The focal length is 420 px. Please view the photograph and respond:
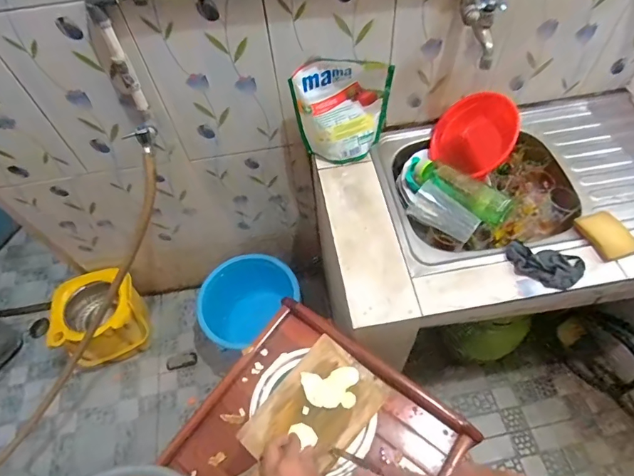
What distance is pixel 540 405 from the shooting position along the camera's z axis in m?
1.335

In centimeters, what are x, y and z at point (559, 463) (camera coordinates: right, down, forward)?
(71.3, 66.3, 123.0)

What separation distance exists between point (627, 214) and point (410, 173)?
0.447 m

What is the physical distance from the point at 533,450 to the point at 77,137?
4.923ft

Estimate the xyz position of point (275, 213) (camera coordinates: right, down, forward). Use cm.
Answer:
(-12.5, -7.4, 125.9)

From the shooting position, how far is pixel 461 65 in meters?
0.933

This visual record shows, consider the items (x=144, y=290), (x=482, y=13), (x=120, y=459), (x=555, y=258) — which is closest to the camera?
(x=482, y=13)

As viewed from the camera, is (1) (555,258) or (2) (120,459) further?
(2) (120,459)

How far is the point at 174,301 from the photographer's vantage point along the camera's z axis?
156.3 centimetres

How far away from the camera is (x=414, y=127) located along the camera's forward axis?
104.2cm

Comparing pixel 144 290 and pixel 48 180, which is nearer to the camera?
pixel 48 180

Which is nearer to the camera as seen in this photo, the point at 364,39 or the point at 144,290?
the point at 364,39

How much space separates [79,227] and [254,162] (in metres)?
0.566

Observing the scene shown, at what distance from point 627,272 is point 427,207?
40.2cm

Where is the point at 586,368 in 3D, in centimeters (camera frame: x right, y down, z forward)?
(89.7, 43.3, 139.2)

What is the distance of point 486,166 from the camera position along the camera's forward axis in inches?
39.93

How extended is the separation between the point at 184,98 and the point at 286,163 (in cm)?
31.2

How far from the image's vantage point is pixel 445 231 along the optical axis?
0.906 m

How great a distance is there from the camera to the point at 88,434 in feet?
4.501

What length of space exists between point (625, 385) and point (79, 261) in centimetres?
178.5

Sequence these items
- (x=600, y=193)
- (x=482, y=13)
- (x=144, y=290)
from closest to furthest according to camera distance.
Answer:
(x=482, y=13) < (x=600, y=193) < (x=144, y=290)

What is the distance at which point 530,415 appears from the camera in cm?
131.4

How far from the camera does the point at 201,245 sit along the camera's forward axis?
1.350 meters
